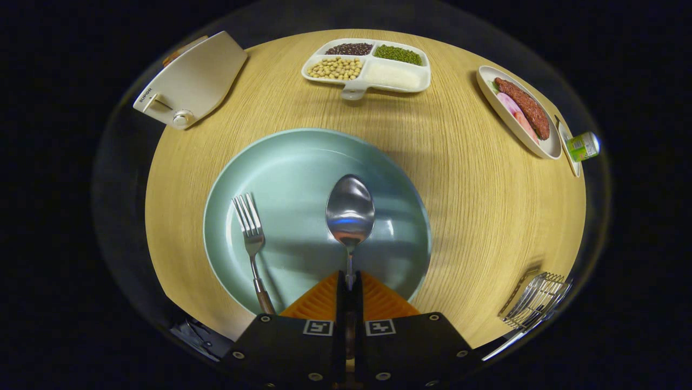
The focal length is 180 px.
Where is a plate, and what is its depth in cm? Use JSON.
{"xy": [289, 167], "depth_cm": 15.2}
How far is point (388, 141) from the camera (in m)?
0.160
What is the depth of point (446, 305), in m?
0.145
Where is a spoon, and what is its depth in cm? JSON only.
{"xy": [349, 214], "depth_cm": 13.7}
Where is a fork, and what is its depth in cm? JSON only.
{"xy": [248, 218], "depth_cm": 15.2}
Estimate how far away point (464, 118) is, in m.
0.153
